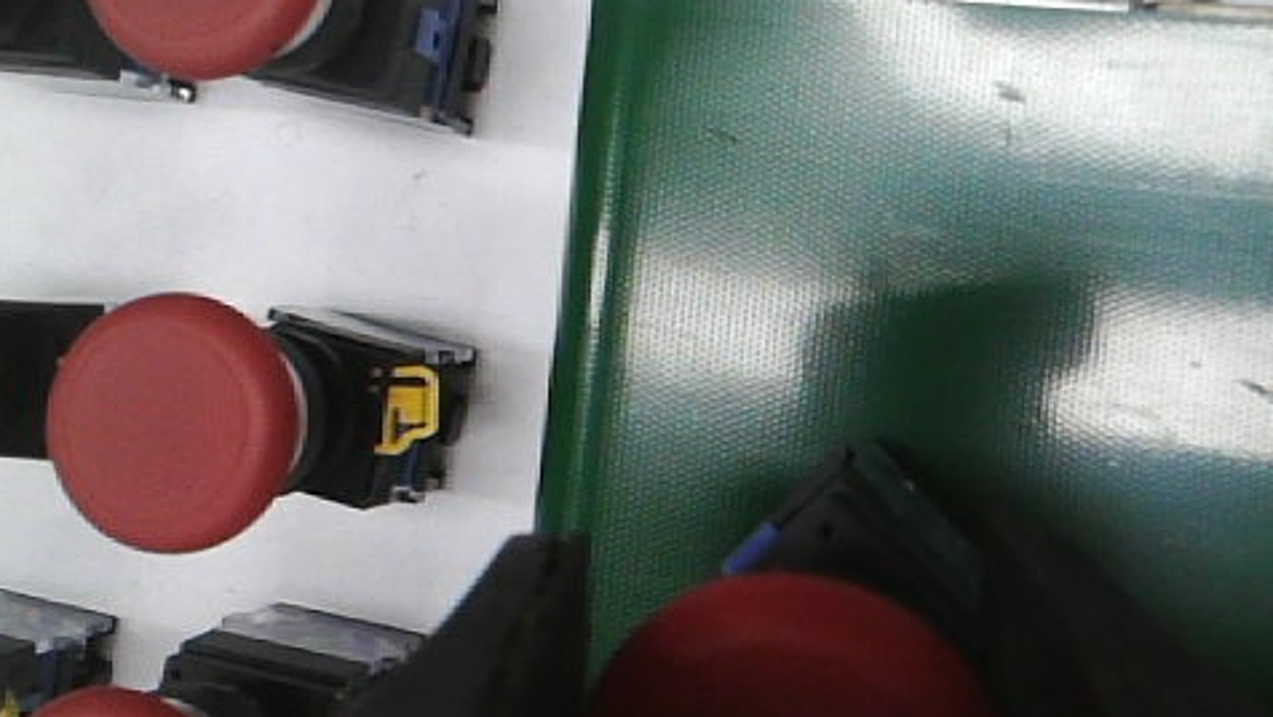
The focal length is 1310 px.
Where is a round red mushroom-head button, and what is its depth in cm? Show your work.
Location: (172, 424)
Opposite edges: (82, 513), (261, 333)
Size in the image = sqrt((261 - 82)^2 + (513 - 333)^2) = 254 px
Actual size ≈ 3.7 cm
Depth = focal length * actual size / size in the image = 1310 * 3.7 / 254 = 19.1 cm
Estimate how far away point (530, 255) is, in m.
0.263
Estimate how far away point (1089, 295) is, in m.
0.179
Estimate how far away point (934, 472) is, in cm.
18.2
